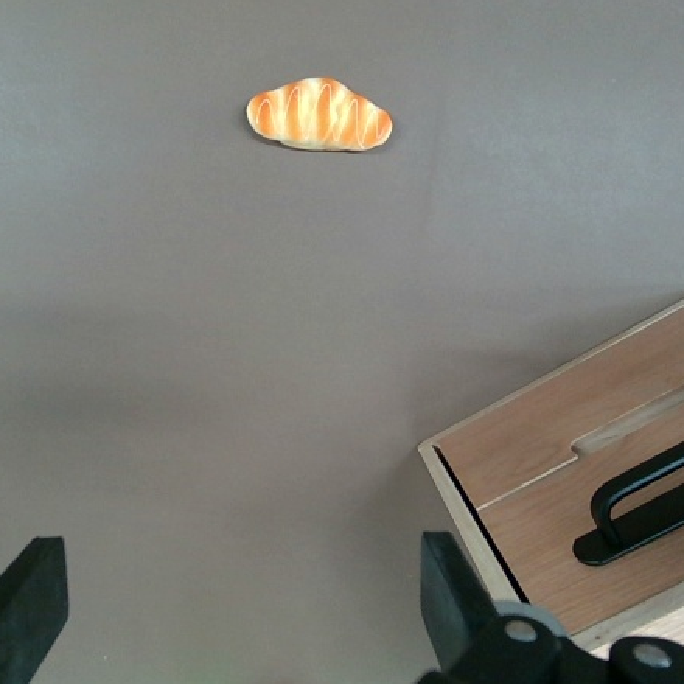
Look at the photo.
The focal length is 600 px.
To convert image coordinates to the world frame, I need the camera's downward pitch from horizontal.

Roughly 78 degrees.

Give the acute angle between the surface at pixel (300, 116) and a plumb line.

Roughly 83 degrees.

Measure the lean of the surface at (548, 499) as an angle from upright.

Roughly 2 degrees.

